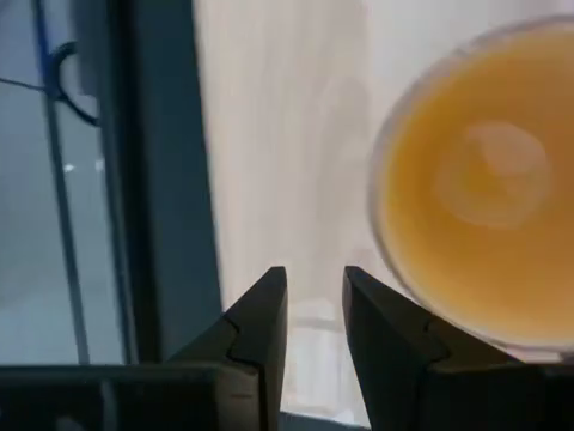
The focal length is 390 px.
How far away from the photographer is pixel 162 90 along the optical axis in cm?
30.6

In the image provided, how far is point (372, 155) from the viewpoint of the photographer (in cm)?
21.5

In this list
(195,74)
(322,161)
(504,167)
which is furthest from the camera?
(195,74)

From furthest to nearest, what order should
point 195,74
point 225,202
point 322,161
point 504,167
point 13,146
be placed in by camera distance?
point 13,146, point 195,74, point 225,202, point 322,161, point 504,167

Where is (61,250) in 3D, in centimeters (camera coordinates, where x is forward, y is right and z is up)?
(162.2, -95.9, -15.0)

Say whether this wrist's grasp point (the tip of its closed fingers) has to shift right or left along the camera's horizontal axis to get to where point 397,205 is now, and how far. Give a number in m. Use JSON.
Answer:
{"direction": "right", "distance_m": 0.026}

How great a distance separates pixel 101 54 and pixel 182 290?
0.203 meters

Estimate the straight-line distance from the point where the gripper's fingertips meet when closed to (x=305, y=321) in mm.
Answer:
143

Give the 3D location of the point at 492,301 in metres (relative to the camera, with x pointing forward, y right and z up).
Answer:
(0.120, 0.064, -0.027)

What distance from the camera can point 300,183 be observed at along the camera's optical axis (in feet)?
0.759

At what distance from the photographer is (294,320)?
0.810 feet

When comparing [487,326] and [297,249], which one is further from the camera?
[297,249]

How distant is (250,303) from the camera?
0.081 m

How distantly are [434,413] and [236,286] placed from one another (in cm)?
21.0

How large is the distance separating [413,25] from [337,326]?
6.75 inches

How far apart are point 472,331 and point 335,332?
0.136 metres

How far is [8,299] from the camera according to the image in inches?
71.70

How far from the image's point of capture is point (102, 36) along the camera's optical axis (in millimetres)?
303

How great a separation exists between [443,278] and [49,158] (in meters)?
1.767

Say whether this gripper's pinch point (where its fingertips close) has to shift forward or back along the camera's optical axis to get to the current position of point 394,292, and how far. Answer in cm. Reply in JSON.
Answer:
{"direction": "back", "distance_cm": 2.2}

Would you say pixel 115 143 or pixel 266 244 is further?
pixel 115 143

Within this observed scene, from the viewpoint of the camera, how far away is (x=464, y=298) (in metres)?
0.119

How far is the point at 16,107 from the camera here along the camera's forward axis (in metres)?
1.566

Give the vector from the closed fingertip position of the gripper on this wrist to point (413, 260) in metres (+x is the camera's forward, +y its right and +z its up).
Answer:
(0.012, 0.031, 0.006)

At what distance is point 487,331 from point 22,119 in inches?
74.95

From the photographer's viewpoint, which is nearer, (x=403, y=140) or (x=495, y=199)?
(x=403, y=140)

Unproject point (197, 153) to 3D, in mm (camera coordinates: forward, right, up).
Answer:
(304, -70, 48)
